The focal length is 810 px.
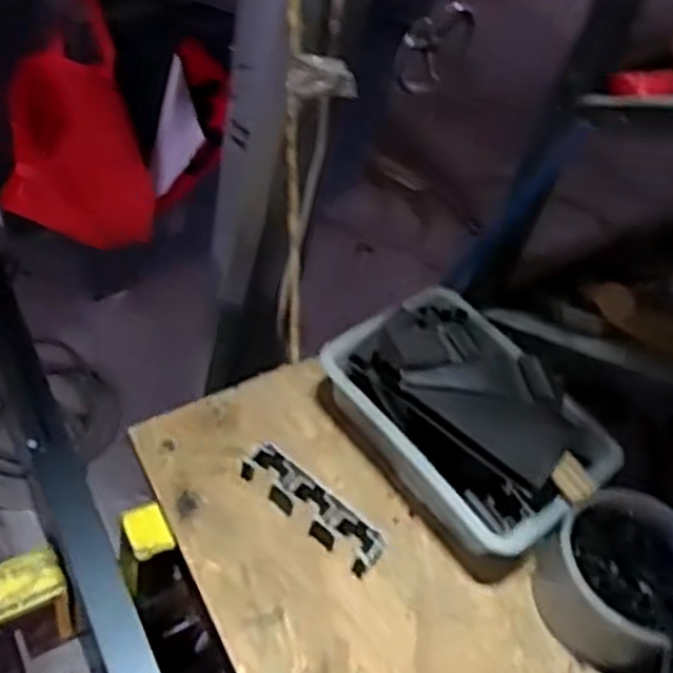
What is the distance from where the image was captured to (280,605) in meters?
0.717

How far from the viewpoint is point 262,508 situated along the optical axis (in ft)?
2.475

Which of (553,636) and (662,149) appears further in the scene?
(662,149)

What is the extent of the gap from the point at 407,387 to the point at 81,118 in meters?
0.880

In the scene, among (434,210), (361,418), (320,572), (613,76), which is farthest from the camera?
(434,210)

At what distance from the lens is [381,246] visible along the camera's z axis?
2.321 metres

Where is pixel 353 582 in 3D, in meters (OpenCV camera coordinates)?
(0.010, 0.207, 0.740)

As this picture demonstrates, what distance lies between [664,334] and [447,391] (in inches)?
8.86

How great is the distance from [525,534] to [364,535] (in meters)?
0.130

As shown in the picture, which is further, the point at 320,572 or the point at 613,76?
the point at 320,572

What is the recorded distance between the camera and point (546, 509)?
0.737m

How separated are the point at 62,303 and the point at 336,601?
53.53 inches

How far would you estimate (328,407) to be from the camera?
32.99 inches

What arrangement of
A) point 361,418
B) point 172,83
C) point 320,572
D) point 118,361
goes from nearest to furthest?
point 320,572
point 361,418
point 172,83
point 118,361

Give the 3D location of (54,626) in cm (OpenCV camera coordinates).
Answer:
(-25.9, 26.4, 75.2)

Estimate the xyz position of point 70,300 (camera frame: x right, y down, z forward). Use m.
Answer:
(-0.637, -0.083, 1.888)

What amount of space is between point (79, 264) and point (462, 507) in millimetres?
1347

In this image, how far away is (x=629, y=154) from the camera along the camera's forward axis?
6.500ft

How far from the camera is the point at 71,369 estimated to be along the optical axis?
1.903 m

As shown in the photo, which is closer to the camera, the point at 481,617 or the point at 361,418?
the point at 481,617

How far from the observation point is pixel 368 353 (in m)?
0.765

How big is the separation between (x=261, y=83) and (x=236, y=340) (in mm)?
321

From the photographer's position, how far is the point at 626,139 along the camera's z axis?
1.974 metres
